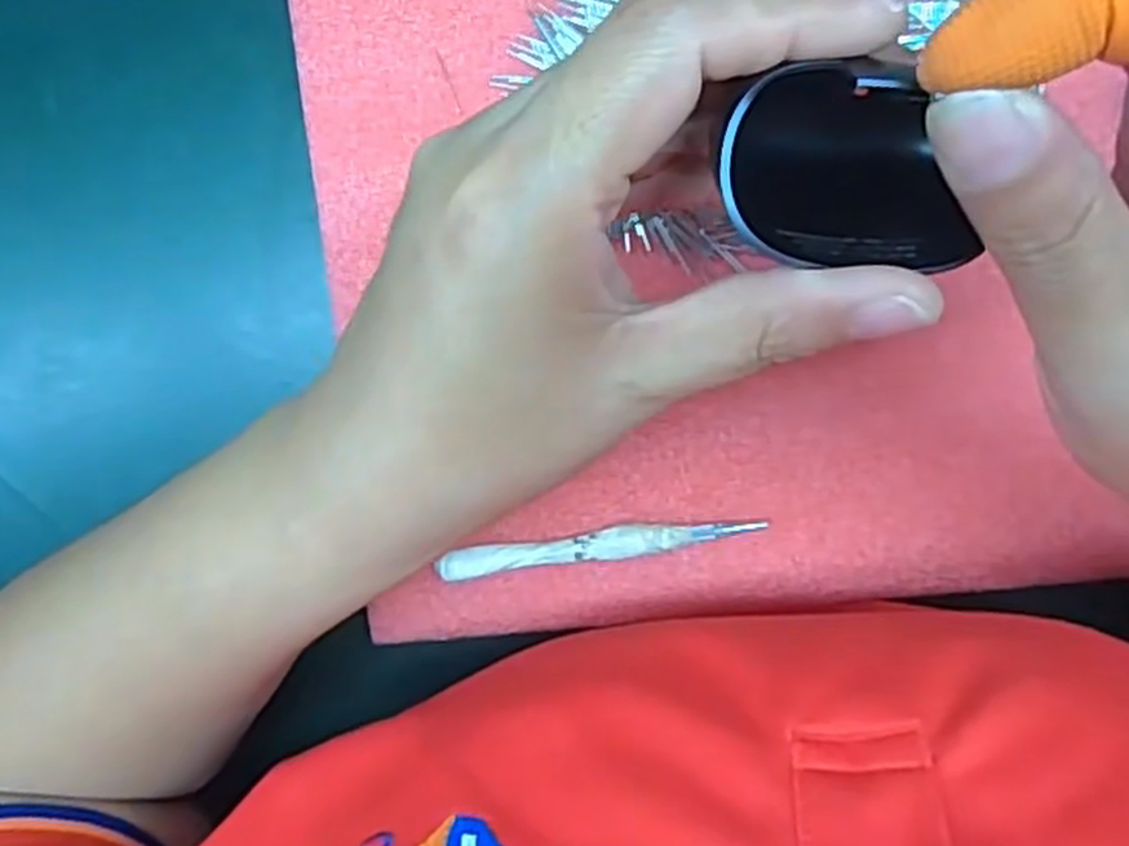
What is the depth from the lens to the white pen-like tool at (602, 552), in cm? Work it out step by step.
Opposite edges: (436, 569), (767, 523)
Physical size parallel to the image plane ≈ 11.3 cm
Apparent size = √((767 − 436)² + (569 − 523)²) = 334 px
Focal length ≈ 940 px
Depth = focal length × physical size ÷ apparent size = 940 × 11.3 ÷ 334 = 31.8 cm
